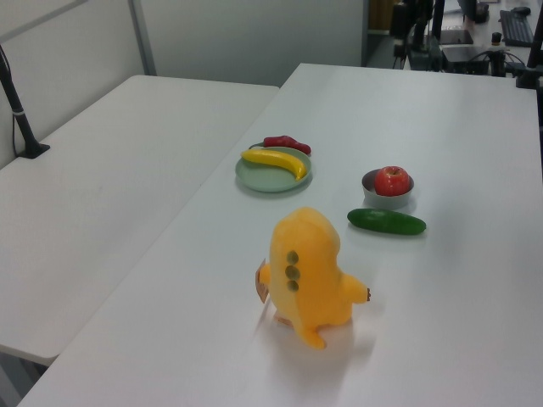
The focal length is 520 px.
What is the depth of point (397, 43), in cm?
100.1
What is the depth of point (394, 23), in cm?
96.8
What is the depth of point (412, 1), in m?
0.96
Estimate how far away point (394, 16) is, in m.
0.96
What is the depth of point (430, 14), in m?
1.06
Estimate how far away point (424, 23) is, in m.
1.05
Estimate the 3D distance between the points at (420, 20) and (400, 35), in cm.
12.1
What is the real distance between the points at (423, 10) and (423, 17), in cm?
2.2
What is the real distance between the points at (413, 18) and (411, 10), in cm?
1.5
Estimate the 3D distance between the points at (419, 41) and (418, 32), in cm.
1.7
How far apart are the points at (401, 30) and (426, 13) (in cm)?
10.0
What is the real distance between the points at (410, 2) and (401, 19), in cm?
4.0
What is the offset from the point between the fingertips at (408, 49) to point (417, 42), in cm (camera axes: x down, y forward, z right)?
-2.2, 2.7, 2.6
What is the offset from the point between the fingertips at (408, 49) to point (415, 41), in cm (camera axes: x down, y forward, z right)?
-2.5, 2.9, 2.2
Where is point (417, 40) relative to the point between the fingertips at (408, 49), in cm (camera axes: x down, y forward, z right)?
-2.7, 2.5, 2.4
